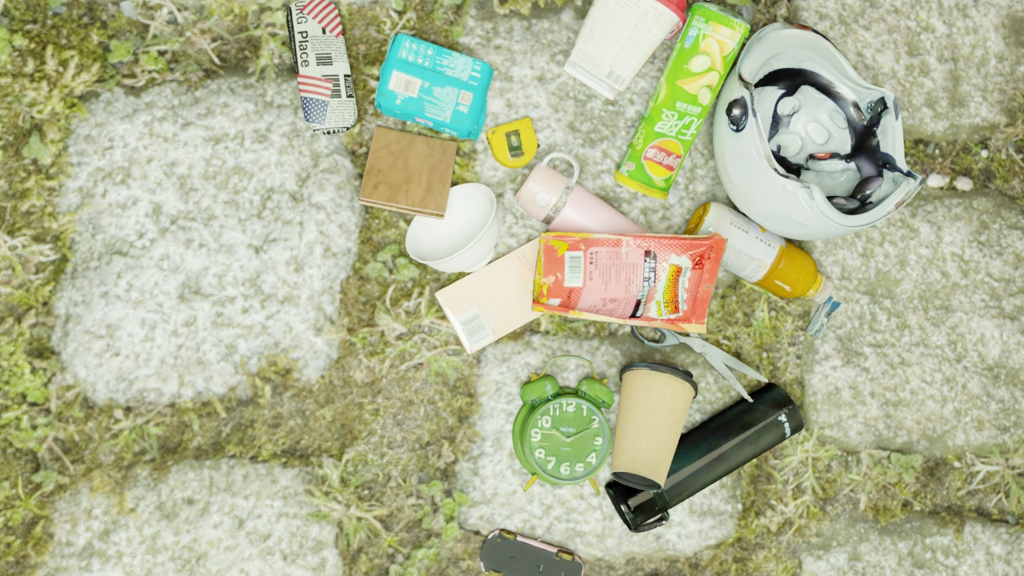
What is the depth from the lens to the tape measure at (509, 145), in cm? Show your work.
Edges: (491, 152), (536, 138)
Actual size parallel to the image plane ≈ 5.8 cm
Size in pixels = √((536 - 491)² + (152 - 138)²) = 47 px
Focal length ≈ 730 px
Distance = focal length · actual size / size in pixels = 730 · 5.8 / 47 = 90.1 cm
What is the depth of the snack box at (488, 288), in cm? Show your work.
Edges: (435, 296), (538, 240)
Actual size parallel to the image plane ≈ 14.1 cm
Size in pixels = √((538 - 435)² + (296 - 240)²) = 117 px
Distance = focal length · actual size / size in pixels = 730 · 14.1 / 117 = 88.0 cm
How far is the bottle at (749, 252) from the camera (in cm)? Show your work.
Edges: (691, 216), (828, 297)
Actual size parallel to the image plane ≈ 19.6 cm
Size in pixels = √((828 - 691)² + (297 - 216)²) = 159 px
Distance = focal length · actual size / size in pixels = 730 · 19.6 / 159 = 90.0 cm
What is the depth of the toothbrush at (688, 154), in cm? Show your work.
Edges: (689, 44), (685, 161)
Actual size parallel to the image plane ≈ 14.7 cm
Size in pixels = √((689 - 685)² + (161 - 44)²) = 117 px
Distance = focal length · actual size / size in pixels = 730 · 14.7 / 117 = 91.7 cm
